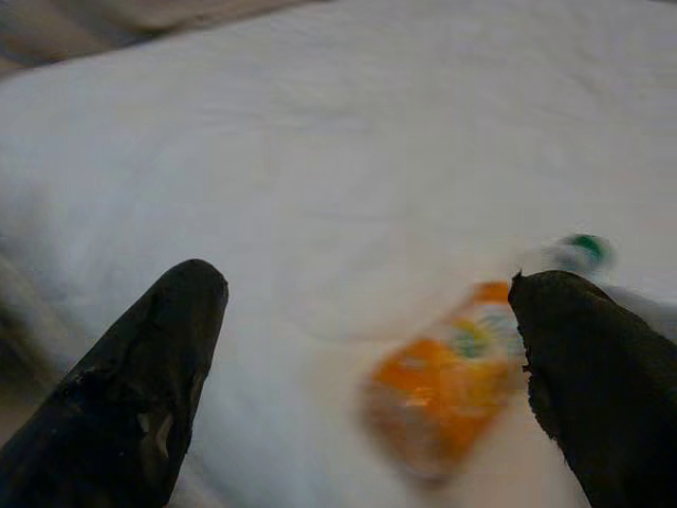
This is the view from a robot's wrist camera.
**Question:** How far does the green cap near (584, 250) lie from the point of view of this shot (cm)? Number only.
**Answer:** 33.3

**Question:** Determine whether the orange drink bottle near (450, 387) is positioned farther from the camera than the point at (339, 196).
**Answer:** No.

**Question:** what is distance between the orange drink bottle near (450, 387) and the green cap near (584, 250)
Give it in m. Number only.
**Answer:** 0.202

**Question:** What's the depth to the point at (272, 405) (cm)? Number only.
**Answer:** 23.9

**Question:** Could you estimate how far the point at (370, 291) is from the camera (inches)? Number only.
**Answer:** 11.4

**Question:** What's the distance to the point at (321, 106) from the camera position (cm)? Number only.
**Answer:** 45.7

